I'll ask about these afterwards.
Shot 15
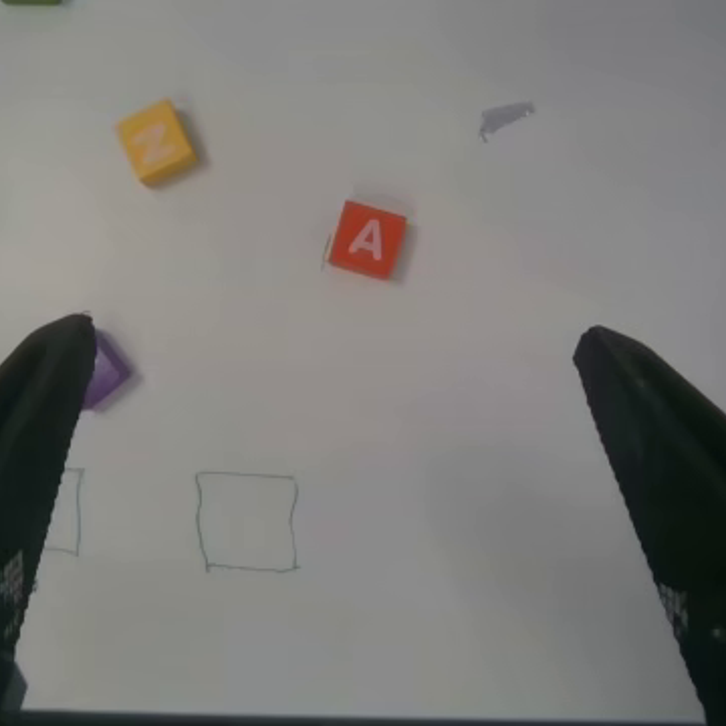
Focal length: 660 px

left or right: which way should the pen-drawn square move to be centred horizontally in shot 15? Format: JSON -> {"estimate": "right"}
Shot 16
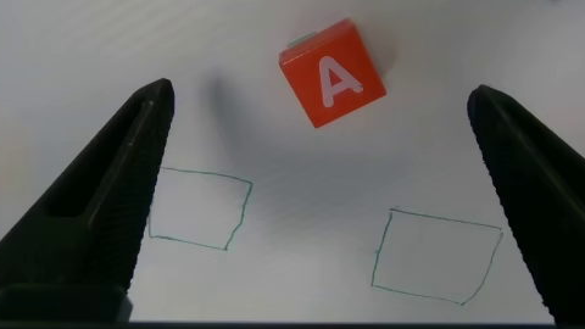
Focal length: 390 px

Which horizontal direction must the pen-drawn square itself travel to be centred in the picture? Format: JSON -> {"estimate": "left"}
